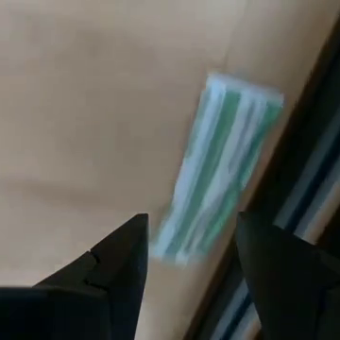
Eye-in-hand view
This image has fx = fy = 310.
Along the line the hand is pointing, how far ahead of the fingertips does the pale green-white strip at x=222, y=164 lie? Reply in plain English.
Projected onto the approach axis, the distance from the fingertips to the pale green-white strip at x=222, y=164 comes to 28 mm.
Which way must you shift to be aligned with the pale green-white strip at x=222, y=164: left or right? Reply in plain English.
For alignment with the pale green-white strip at x=222, y=164, the direction of travel is right.
